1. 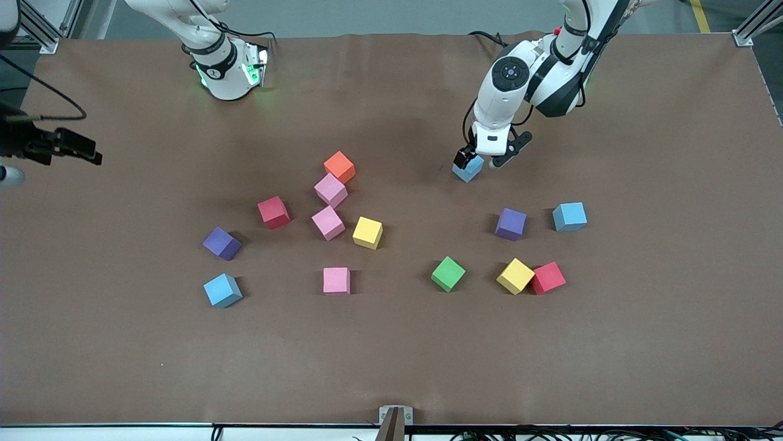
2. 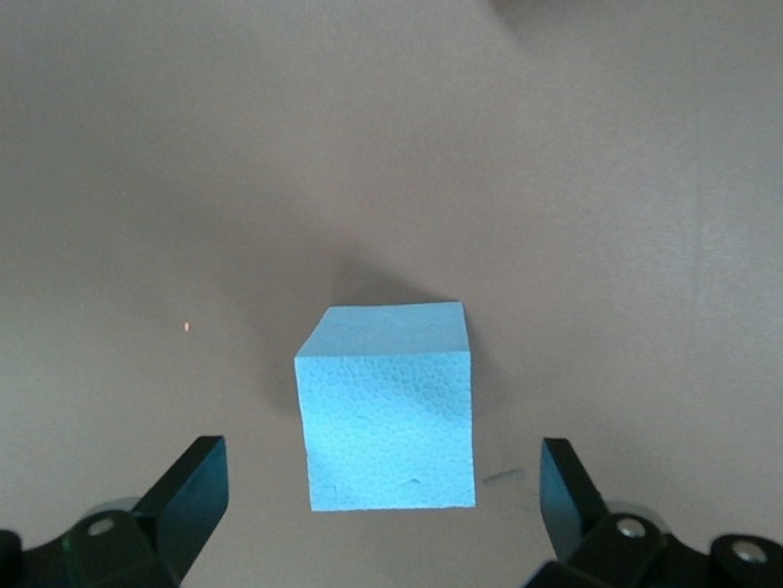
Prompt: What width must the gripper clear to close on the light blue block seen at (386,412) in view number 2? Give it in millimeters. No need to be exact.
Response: 58 mm

